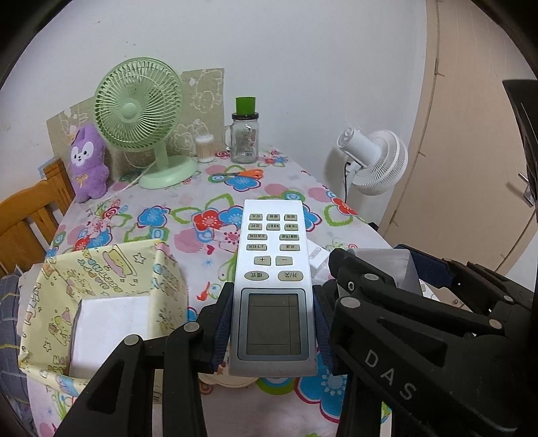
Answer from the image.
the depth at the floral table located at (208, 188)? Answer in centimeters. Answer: 45.0
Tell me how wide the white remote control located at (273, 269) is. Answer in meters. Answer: 0.043
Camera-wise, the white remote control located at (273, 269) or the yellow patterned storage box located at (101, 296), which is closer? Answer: white remote control
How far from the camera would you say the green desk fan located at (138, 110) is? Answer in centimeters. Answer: 28.2
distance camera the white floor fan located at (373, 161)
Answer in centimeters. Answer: 67.6
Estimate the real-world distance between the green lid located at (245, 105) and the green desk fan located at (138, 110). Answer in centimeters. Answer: 26.8
